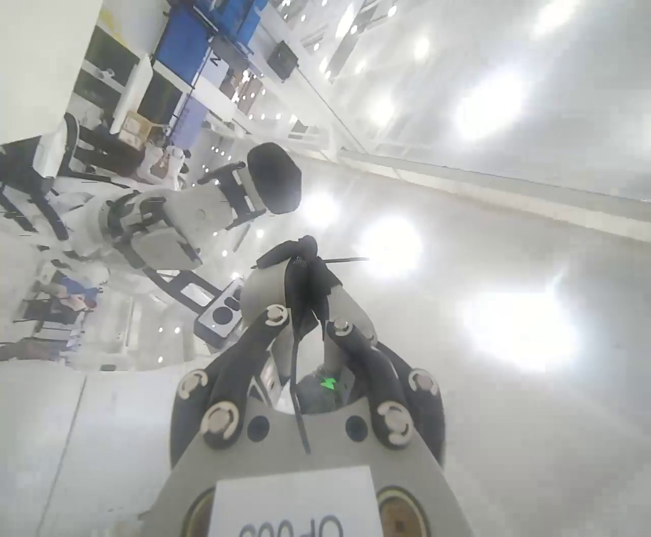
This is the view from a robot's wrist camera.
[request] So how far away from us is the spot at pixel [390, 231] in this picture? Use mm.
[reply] 4179 millimeters from the camera.
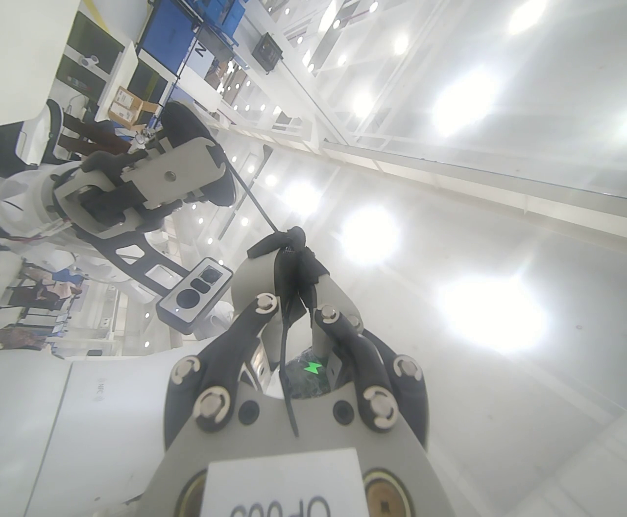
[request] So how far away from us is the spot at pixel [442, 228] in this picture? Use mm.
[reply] 3352 millimeters from the camera.
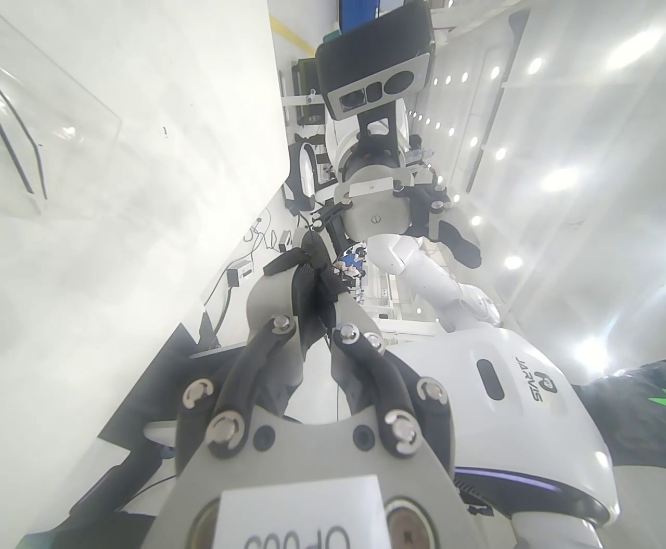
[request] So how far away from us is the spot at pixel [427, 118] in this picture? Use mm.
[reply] 6192 millimeters from the camera.
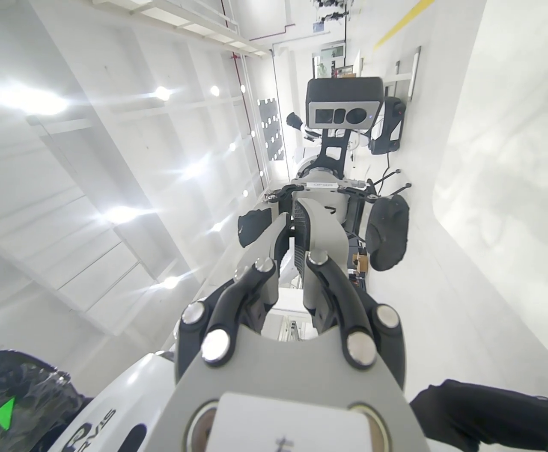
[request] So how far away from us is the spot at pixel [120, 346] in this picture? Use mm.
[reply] 3860 millimeters from the camera.
